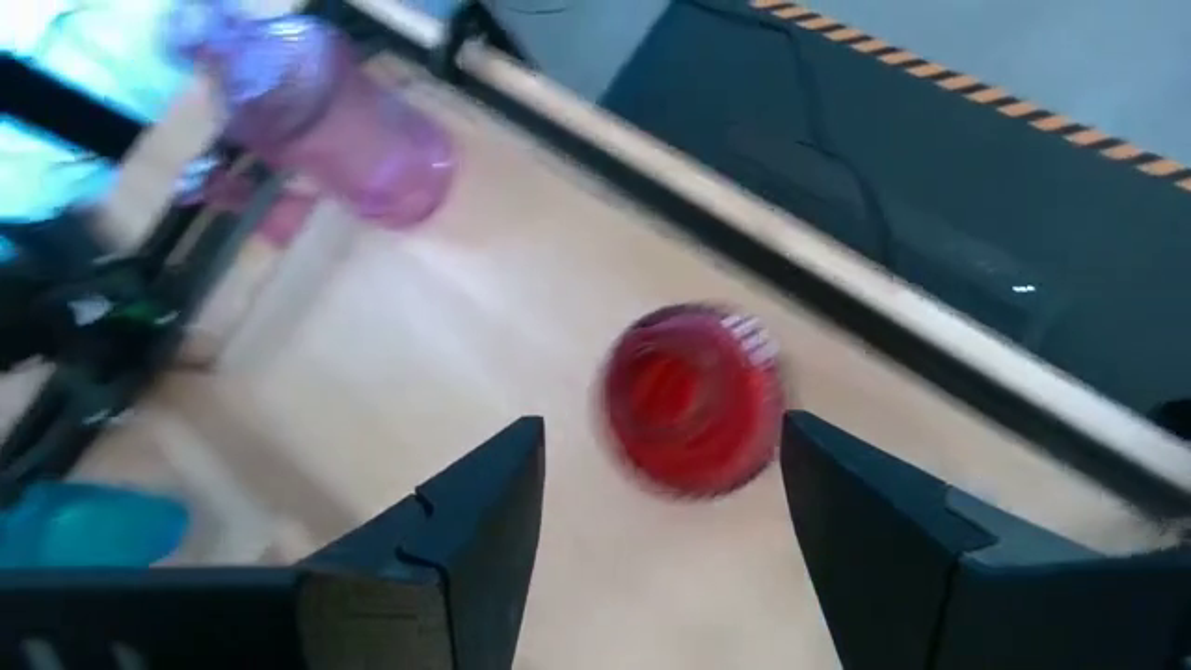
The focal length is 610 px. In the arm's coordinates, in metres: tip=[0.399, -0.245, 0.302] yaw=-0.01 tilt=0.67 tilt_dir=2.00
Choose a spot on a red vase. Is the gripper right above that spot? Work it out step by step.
Red vase: pixel (693, 401)
Where the gripper would land: (723, 455)
Gap right in the image: about -0.007 m
Gap up in the image: about 0.015 m
Image right, in the arm's axes = (cos(yaw), sin(yaw)) = (cos(-0.01), sin(-0.01)) = (1.000, -0.010)
Image up, in the arm's axes = (-sin(yaw), cos(yaw)) = (0.010, 1.000)
Move = gap right * image right + gap up * image up = -0.007 * (1.000, -0.010) + 0.015 * (0.010, 1.000) = (-0.007, 0.015) m
New position = tip + move = (0.399, -0.245) + (-0.007, 0.015) = (0.392, -0.230) m
Length of the move = sqrt((-0.007)^2 + 0.015^2) = 0.017 m
Lined up (within 0.02 m)? 0.017 < 0.02, so yes
